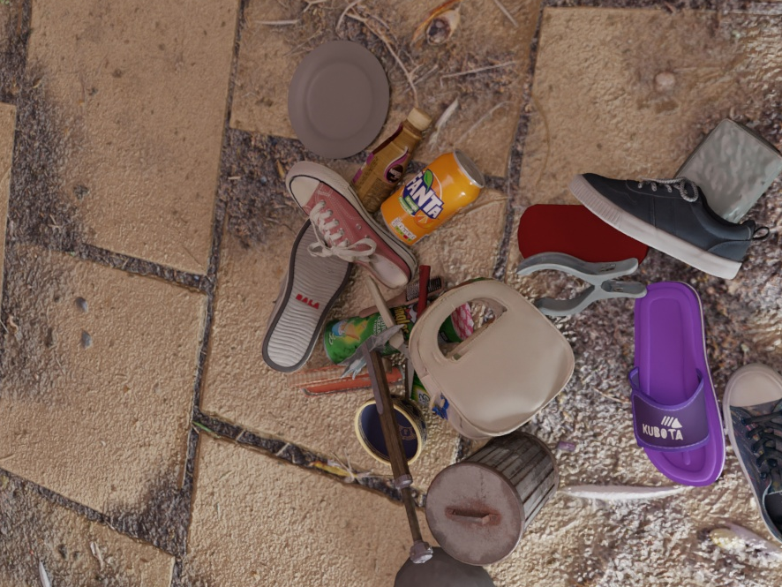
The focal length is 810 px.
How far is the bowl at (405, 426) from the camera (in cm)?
121.6
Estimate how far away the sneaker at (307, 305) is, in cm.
126.0
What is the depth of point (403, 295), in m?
1.182
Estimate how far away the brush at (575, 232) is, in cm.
108.7
